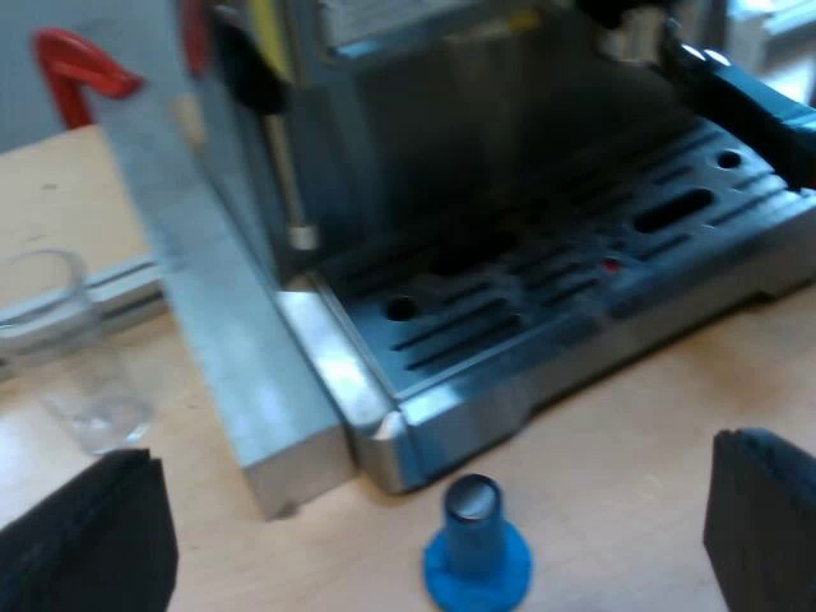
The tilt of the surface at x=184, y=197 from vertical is 89 degrees.
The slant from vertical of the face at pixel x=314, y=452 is 1 degree.
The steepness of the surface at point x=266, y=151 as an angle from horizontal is 87 degrees.
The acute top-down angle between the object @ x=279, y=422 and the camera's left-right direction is 63 degrees.
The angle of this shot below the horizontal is 45 degrees.
